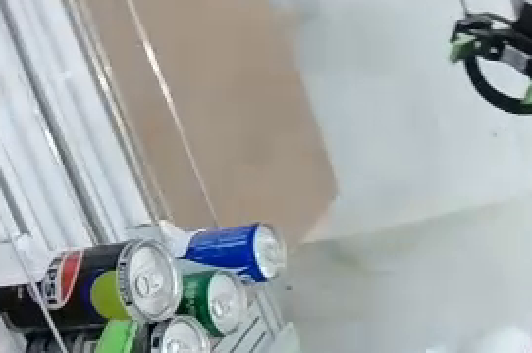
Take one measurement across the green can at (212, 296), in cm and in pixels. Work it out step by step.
True span ~ 4.8 cm
Endpoints: (212, 271), (212, 336)
Span in the image = 336 - 271 = 65 px
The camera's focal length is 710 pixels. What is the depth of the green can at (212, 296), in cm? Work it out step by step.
Depth = focal length * true span / span in the image = 710 * 4.8 / 65 = 52.4 cm
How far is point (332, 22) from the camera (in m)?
2.000
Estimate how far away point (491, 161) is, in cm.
187.1
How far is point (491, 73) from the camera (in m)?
1.789
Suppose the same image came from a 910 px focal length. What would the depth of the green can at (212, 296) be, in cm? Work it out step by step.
Depth = focal length * true span / span in the image = 910 * 4.8 / 65 = 67.2 cm
